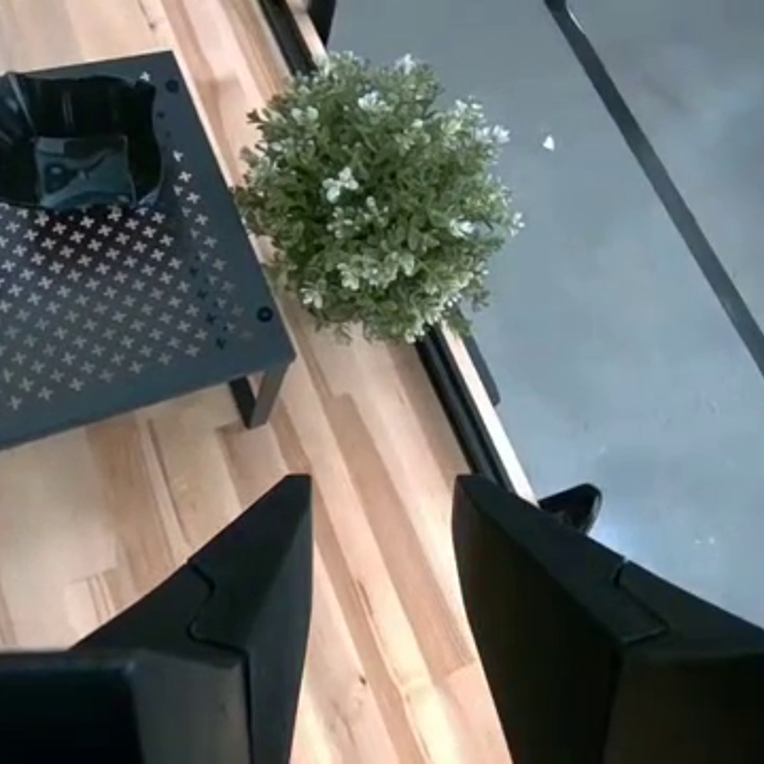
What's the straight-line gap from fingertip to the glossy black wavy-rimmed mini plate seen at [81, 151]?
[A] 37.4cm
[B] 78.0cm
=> [A]
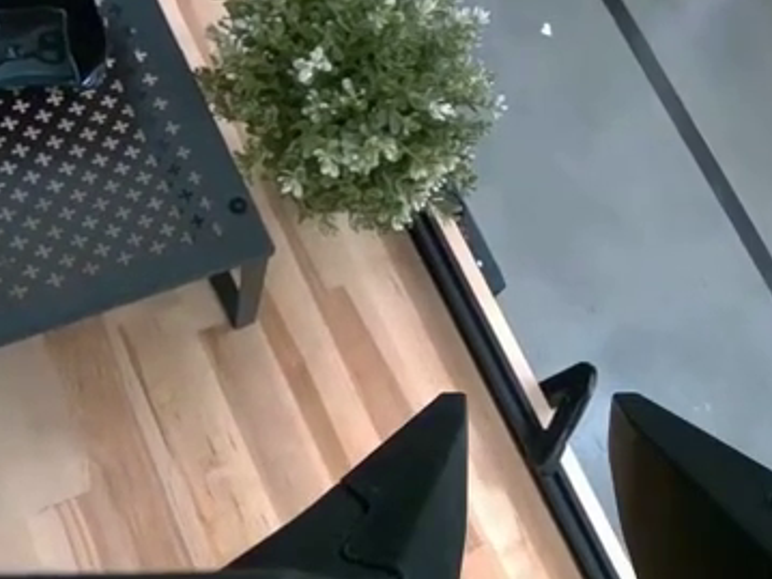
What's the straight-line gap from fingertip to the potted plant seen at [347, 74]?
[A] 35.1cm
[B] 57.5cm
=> [A]
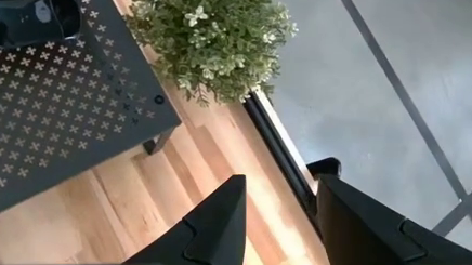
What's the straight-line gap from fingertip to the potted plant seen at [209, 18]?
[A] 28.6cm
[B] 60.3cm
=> [A]
